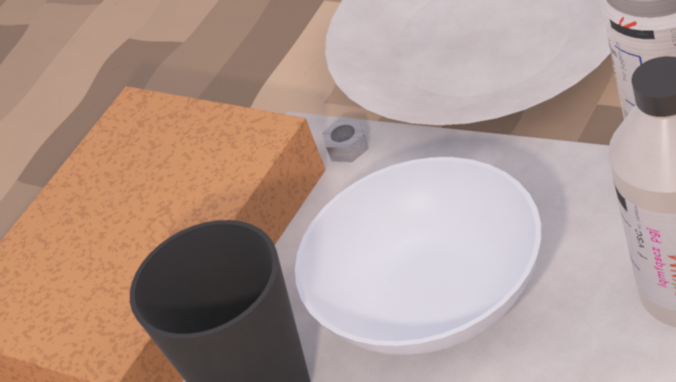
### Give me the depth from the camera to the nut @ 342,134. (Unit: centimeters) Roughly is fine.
104

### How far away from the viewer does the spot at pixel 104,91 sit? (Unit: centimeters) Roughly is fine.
115

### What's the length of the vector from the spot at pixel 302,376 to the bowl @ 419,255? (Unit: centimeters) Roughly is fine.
12

